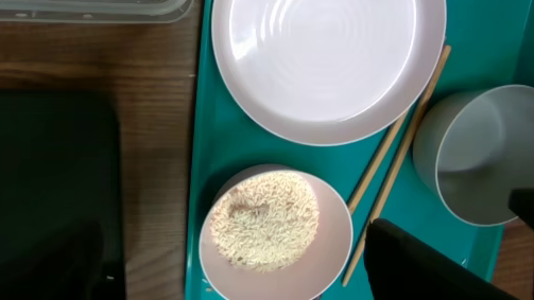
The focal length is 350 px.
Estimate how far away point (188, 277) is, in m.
0.30
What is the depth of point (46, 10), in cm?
24.4
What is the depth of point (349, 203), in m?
0.31
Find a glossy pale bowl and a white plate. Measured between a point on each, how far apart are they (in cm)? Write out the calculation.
Glossy pale bowl: pixel (299, 282), depth ≈ 28.9 cm
White plate: pixel (330, 9), depth ≈ 27.4 cm
Difference across the image ≈ 22.7 cm
Depth difference = 28.9 − 27.4 = 1.5 cm
Distance = √(difference across the image² + depth difference²) = √(22.7² + 1.5²) = 22.7 cm
